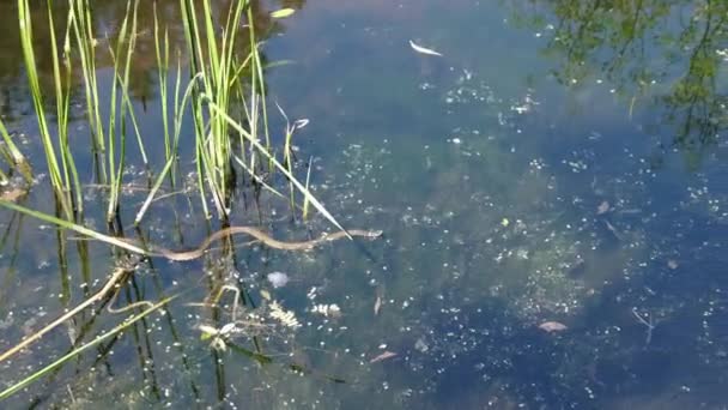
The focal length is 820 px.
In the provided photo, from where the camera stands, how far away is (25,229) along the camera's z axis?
3023mm

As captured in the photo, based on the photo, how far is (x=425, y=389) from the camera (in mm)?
2471

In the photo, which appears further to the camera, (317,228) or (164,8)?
(164,8)

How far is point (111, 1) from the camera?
4.31 m

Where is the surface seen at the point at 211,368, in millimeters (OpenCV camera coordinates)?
(-471, 504, 2539)

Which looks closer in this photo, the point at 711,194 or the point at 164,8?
the point at 711,194

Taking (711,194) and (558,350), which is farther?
(711,194)

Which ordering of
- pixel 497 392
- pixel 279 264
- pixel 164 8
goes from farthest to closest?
pixel 164 8, pixel 279 264, pixel 497 392

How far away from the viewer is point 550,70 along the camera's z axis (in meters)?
3.80

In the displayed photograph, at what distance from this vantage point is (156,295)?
2.77 m

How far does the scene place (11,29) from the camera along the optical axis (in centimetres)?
405

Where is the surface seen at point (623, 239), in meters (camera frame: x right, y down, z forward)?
(0.92, 0.12, 2.94)

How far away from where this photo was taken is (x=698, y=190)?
3135 mm

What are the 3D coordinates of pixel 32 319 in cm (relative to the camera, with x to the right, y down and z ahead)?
(-107, 37, 266)

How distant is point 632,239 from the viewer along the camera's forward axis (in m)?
2.93

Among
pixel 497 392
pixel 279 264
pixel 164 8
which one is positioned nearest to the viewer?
pixel 497 392

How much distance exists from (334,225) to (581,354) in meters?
0.99

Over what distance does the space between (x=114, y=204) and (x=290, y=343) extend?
0.86 meters

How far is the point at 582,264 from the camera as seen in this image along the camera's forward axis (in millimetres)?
2857

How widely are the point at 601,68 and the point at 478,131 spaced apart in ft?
2.59

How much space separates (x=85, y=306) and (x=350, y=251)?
908mm

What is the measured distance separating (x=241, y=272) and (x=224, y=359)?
39 cm

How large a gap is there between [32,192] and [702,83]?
2885 millimetres
